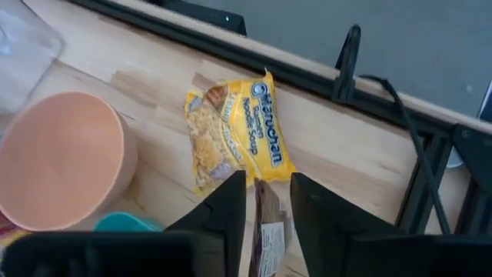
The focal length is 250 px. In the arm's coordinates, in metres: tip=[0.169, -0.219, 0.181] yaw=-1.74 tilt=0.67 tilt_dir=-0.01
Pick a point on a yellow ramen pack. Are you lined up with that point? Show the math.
Yellow ramen pack: pixel (235, 131)
Going straight down, the gripper lands at: (274, 198)
Offset right in the picture ≈ -0.041 m
Offset up in the picture ≈ 0.076 m
Picture right, in the arm's axes = (cos(yaw), sin(yaw)) = (cos(-1.74), sin(-1.74)) = (-0.168, -0.986)
Picture up, in the arm's axes = (-sin(yaw), cos(yaw)) = (0.986, -0.168)
Move = offset right × picture right + offset up × picture up = -0.041 × (-0.168, -0.986) + 0.076 × (0.986, -0.168) = (0.082, 0.028) m
New position = tip + move = (0.169, -0.219) + (0.082, 0.028) = (0.251, -0.191) m
Distance to move = √(0.082² + 0.028²) = 0.087 m
Lined up (within 0.02 m)? 0.087 ≥ 0.02, so no
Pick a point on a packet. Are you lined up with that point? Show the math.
Packet: pixel (267, 227)
Going straight down, the gripper lands at: (274, 198)
Offset right in the picture ≈ -0.006 m
Offset up in the picture ≈ -0.022 m
Picture right, in the arm's axes = (cos(yaw), sin(yaw)) = (cos(-1.74), sin(-1.74)) = (-0.168, -0.986)
Picture up, in the arm's axes = (-sin(yaw), cos(yaw)) = (0.986, -0.168)
Move = offset right × picture right + offset up × picture up = -0.006 × (-0.168, -0.986) + (-0.022) × (0.986, -0.168) = (-0.021, 0.010) m
New position = tip + move = (0.169, -0.219) + (-0.021, 0.010) = (0.148, -0.209) m
Distance to move = √((-0.021)² + 0.010²) = 0.023 m
Lined up (within 0.02 m)? 0.023 ≥ 0.02, so no
